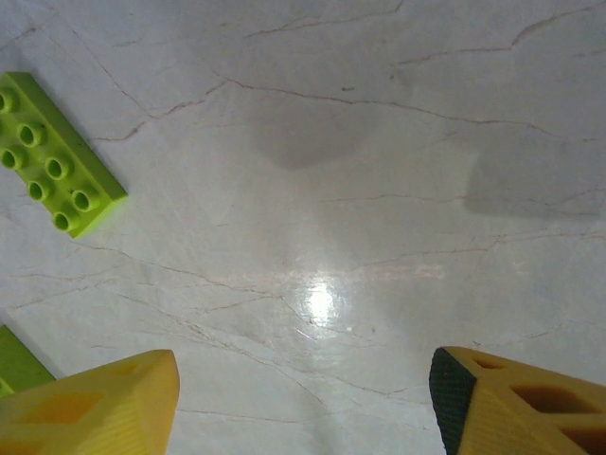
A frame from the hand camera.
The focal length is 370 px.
Report fingertip-to-studs-up lime brick at (x=63, y=175) range. Roughly is fine.

about 5 inches

